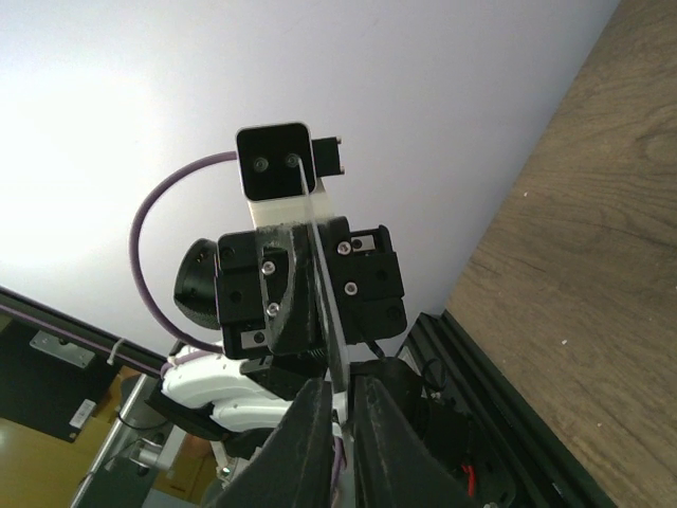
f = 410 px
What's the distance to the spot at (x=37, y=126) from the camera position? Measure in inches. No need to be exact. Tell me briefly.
About 25 inches from the camera.

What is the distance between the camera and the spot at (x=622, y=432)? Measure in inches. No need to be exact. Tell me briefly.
About 12 inches from the camera.

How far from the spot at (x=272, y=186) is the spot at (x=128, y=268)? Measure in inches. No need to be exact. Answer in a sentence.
They're about 23 inches apart.

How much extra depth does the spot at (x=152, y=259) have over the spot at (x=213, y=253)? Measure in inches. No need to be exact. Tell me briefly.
Roughly 16 inches farther from the camera.

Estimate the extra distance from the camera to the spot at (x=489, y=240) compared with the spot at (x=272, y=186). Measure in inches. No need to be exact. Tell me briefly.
Roughly 15 inches farther from the camera.

